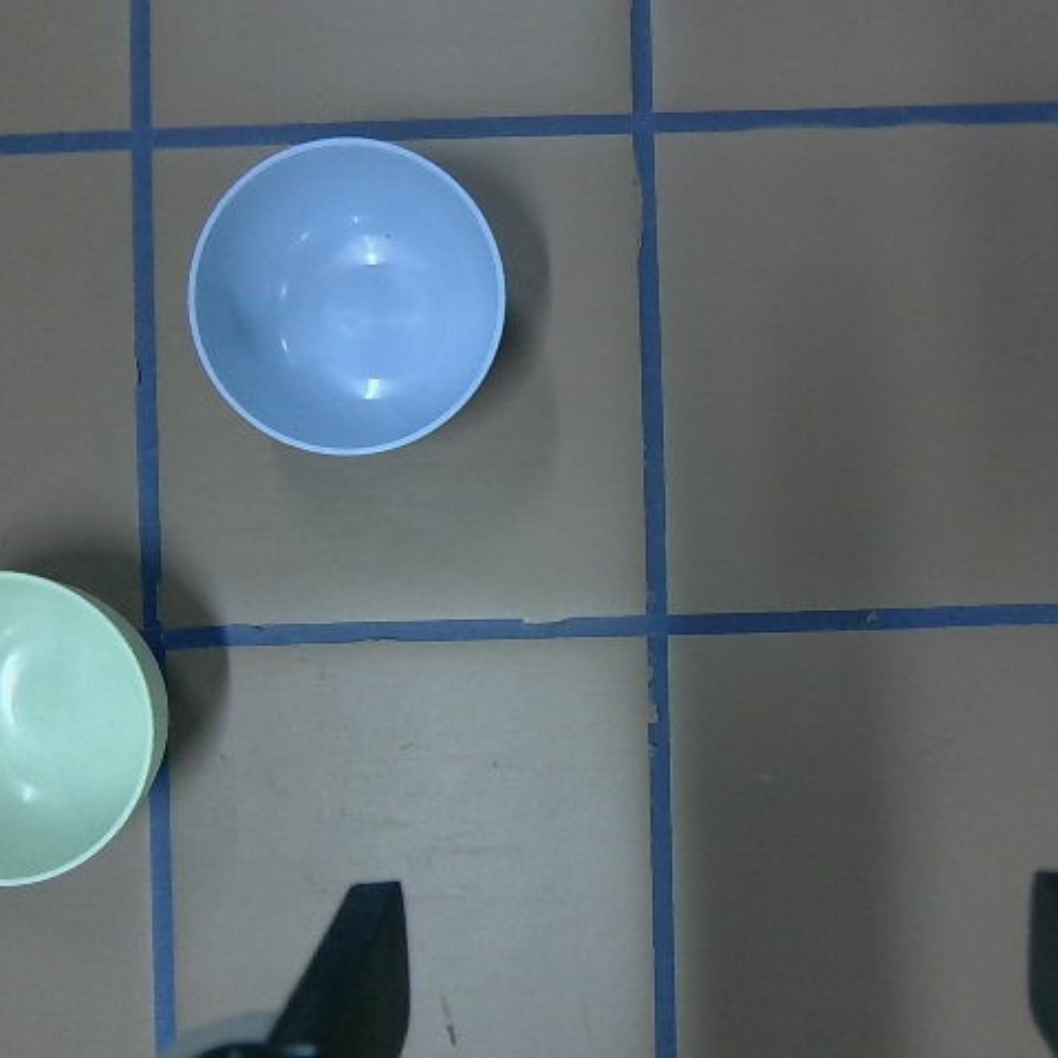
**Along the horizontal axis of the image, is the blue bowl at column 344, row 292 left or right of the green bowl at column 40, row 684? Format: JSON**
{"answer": "right"}

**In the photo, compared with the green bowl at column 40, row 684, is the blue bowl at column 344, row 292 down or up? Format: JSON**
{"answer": "up"}

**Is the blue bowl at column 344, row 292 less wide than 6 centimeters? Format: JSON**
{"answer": false}

